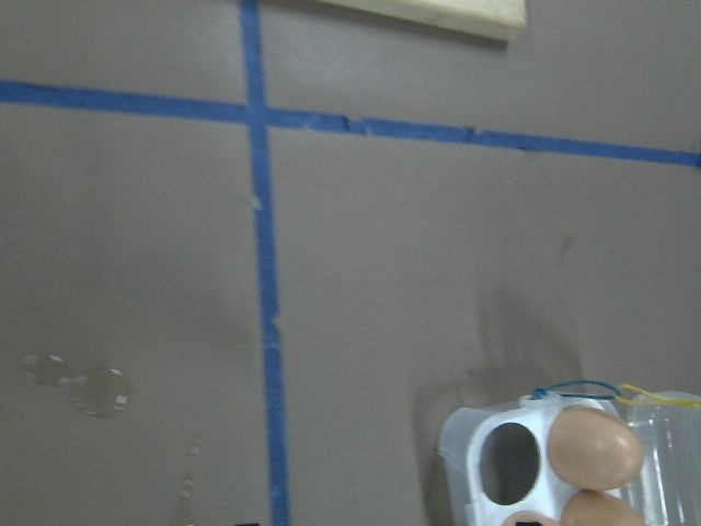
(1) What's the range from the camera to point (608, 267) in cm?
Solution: 34.5 cm
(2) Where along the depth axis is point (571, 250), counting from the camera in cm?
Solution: 33.5 cm
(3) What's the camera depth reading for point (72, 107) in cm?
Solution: 23.4 cm
